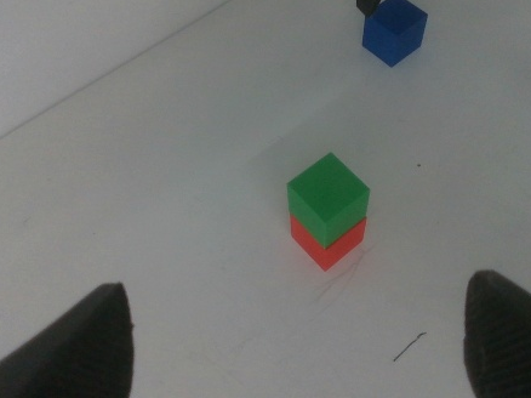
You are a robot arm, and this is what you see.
In 3D, how far are the fingertips from the green cube (cm)? Digits only. 31.8
